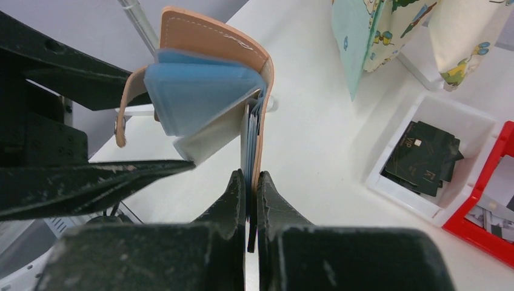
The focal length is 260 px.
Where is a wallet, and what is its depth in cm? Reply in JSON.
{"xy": [211, 60], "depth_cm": 14.1}
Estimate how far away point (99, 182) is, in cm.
13.8
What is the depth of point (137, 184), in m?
0.169
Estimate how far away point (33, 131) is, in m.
0.146
